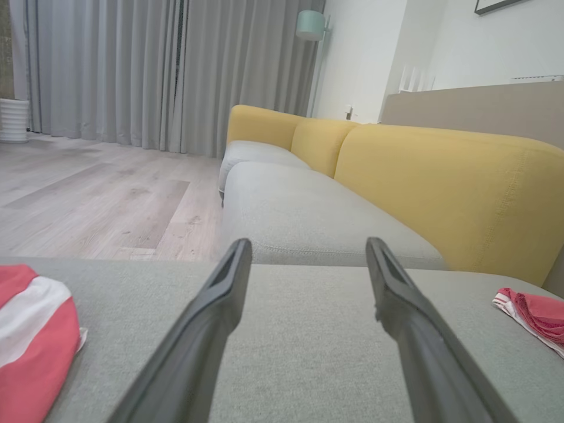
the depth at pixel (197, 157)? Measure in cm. Approx. 347 centimeters
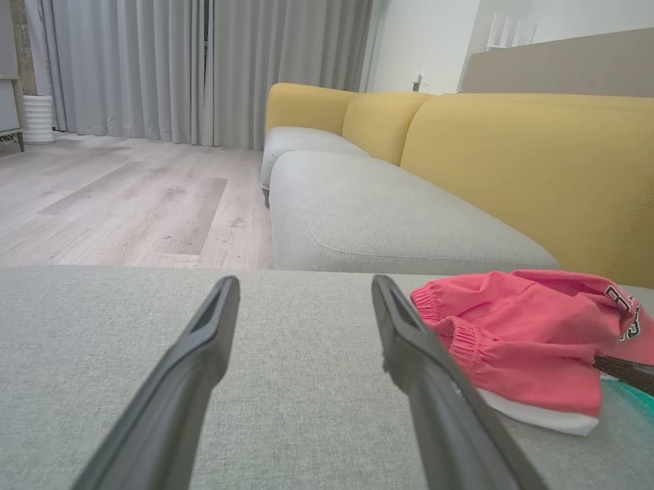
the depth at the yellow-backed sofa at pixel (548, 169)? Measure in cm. Approx. 83 centimeters
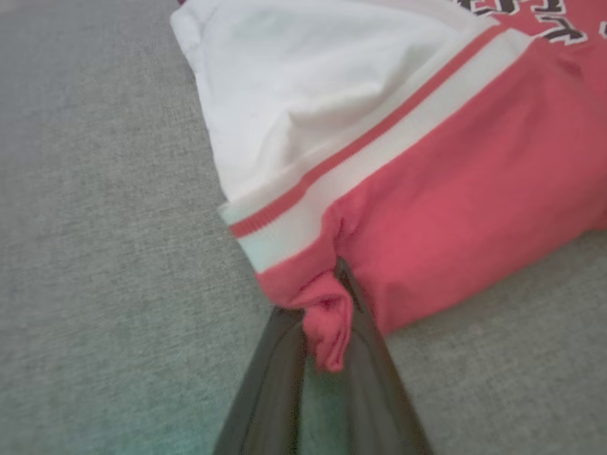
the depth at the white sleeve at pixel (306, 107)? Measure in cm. Approx. 10 centimeters
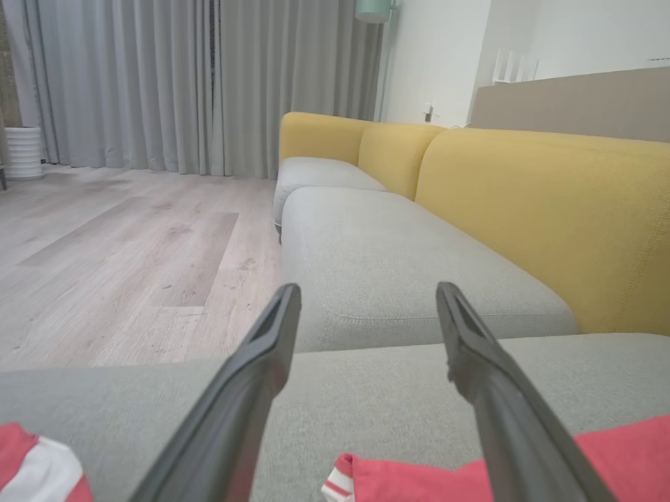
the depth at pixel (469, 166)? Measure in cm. Approx. 118 centimeters
